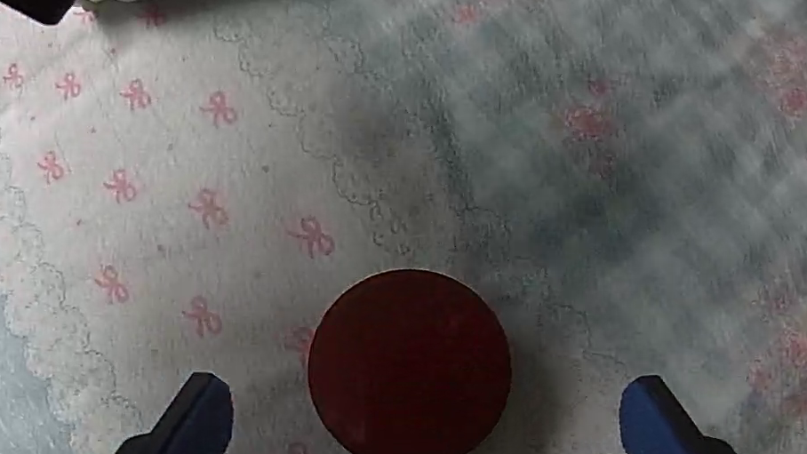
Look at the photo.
Could you tell me whether the red lid located at 409,356 would fit into a gap 22 millimetres wide? Answer yes or no.
No.
